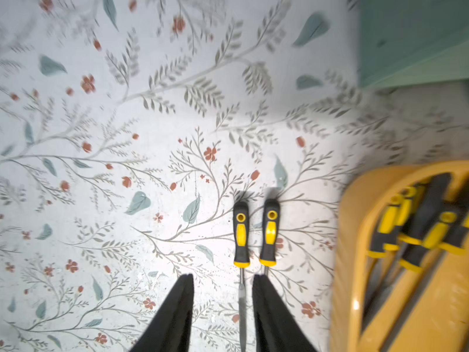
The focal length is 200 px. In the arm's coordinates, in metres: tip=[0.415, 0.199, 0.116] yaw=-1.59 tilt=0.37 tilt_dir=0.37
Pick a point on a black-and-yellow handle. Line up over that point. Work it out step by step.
Black-and-yellow handle: at (270, 225)
Where the gripper would land: (241, 216)
Offset right in the picture ≈ 0.028 m
Offset up in the picture ≈ -0.006 m
Picture right, in the arm's axes = (cos(yaw), sin(yaw)) = (cos(-1.59), sin(-1.59)) = (-0.019, -1.000)
Picture up, in the arm's axes = (-sin(yaw), cos(yaw)) = (1.000, -0.019)
Move = offset right × picture right + offset up × picture up = 0.028 × (-0.019, -1.000) + (-0.006) × (1.000, -0.019) = (-0.007, -0.028) m
Goal = tip + move = (0.415, 0.199) + (-0.007, -0.028) = (0.408, 0.171) m
Distance to move = √((-0.007)² + (-0.028)²) = 0.029 m
Lined up already (within 0.02 m)? 0.029 ≥ 0.02, so no
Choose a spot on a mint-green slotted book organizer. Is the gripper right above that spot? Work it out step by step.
Mint-green slotted book organizer: at (426, 40)
Where the gripper would land: (241, 216)
Offset right in the picture ≈ 0.105 m
Offset up in the picture ≈ 0.116 m
Picture right, in the arm's axes = (cos(yaw), sin(yaw)) = (cos(-1.59), sin(-1.59)) = (-0.019, -1.000)
Picture up, in the arm's axes = (-sin(yaw), cos(yaw)) = (1.000, -0.019)
Move = offset right × picture right + offset up × picture up = 0.105 × (-0.019, -1.000) + 0.116 × (1.000, -0.019) = (0.114, -0.107) m
Goal = tip + move = (0.415, 0.199) + (0.114, -0.107) = (0.529, 0.092) m
Distance to move = √(0.114² + (-0.107)²) = 0.156 m
Lined up (within 0.02 m)? 0.156 ≥ 0.02, so no
